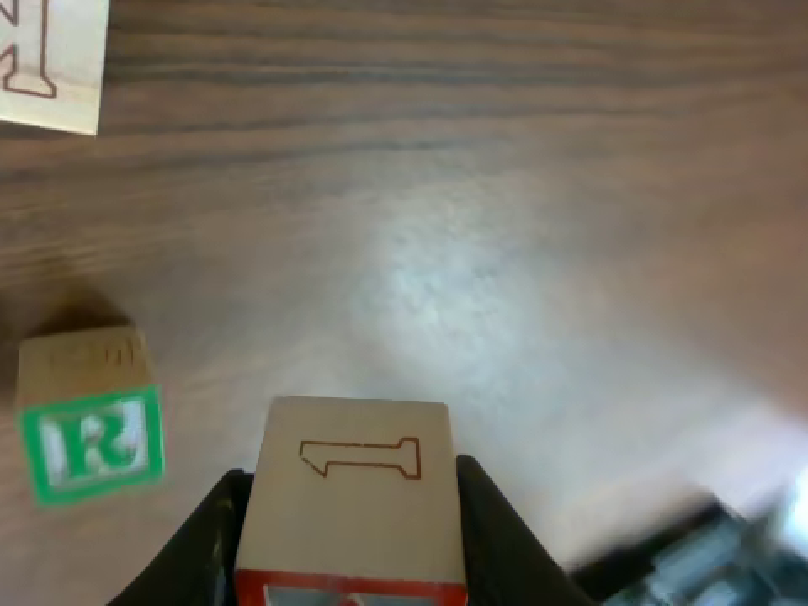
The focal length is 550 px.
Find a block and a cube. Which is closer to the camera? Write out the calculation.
Block: pixel (349, 541), depth: about 7.5 cm
Cube: pixel (88, 389), depth: about 12.6 cm
Compare the depths: 7.5 < 12.6
Answer: block
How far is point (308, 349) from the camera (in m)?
0.18
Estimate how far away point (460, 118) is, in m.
0.17
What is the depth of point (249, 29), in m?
0.13
